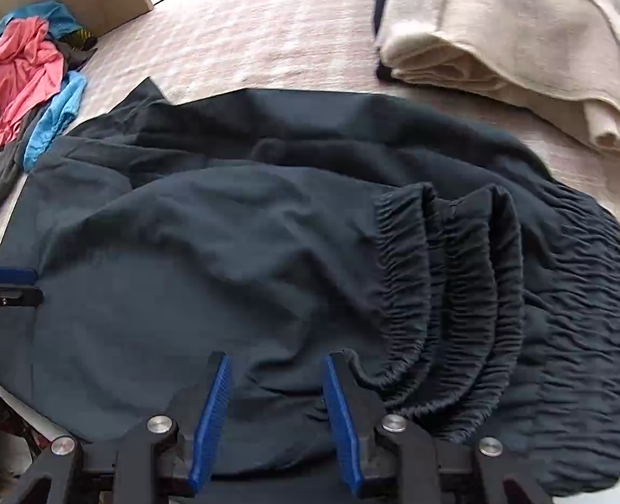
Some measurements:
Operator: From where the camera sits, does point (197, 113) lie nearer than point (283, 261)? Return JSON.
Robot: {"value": false}
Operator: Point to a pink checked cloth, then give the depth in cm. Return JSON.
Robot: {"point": [277, 22], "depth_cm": 30.3}
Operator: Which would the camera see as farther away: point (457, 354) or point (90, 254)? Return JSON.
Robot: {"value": "point (90, 254)"}
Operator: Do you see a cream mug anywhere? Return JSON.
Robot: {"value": false}
